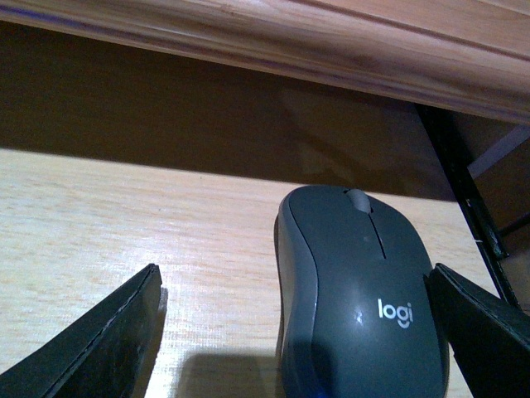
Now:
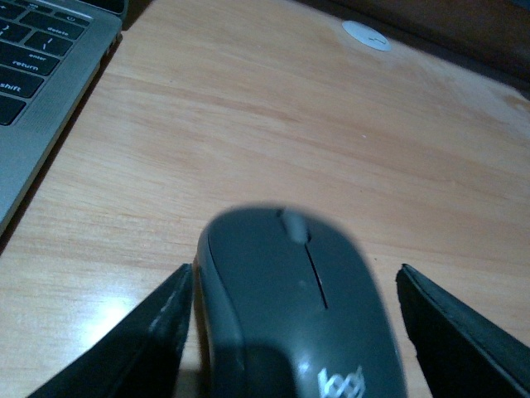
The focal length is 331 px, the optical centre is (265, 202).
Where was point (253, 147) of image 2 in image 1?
out of view
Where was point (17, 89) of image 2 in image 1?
out of view
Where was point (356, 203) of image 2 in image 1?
out of view
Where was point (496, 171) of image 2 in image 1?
out of view
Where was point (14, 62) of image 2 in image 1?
out of view
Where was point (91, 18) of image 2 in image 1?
out of view
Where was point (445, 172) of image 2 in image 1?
out of view
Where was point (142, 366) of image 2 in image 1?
on the gripper
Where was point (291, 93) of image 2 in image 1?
out of view
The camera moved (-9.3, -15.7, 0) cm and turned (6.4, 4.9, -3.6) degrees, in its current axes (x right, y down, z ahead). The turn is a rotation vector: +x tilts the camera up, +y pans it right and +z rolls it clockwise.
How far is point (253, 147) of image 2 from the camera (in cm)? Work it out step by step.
Same point in image 1: out of view, so can't triangulate
Depth ≈ 19.4 cm
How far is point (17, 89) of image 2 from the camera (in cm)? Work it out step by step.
Same point in image 1: out of view, so can't triangulate
Depth ≈ 14.4 cm
